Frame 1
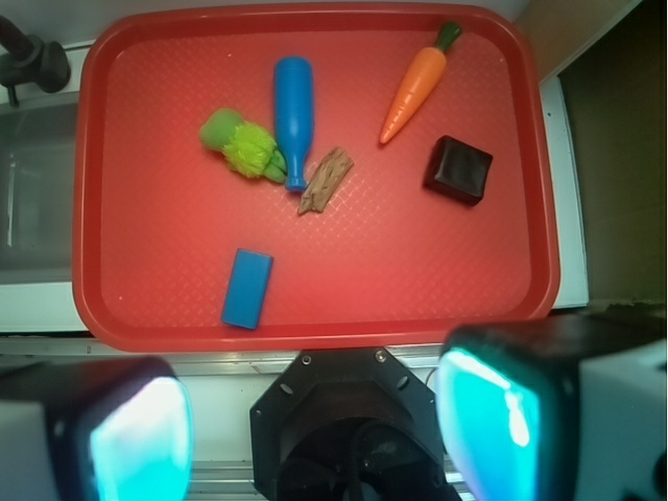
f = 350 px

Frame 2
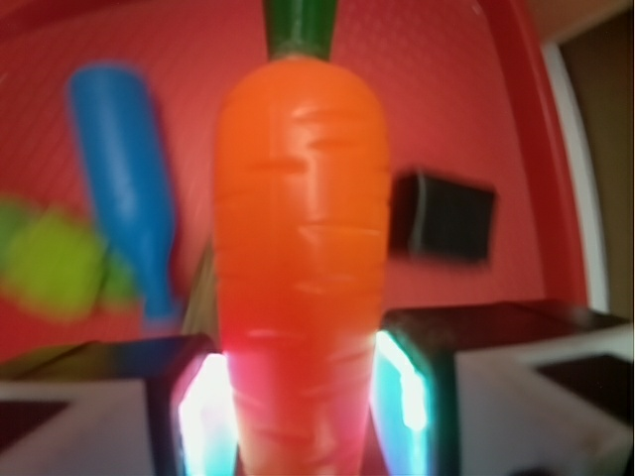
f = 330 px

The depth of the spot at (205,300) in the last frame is 140 millimetres.
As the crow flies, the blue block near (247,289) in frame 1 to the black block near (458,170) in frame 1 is 190 millimetres.
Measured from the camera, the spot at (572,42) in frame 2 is 184 millimetres away.
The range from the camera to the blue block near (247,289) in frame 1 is 265 millimetres.
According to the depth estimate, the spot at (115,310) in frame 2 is 146 millimetres from the camera.
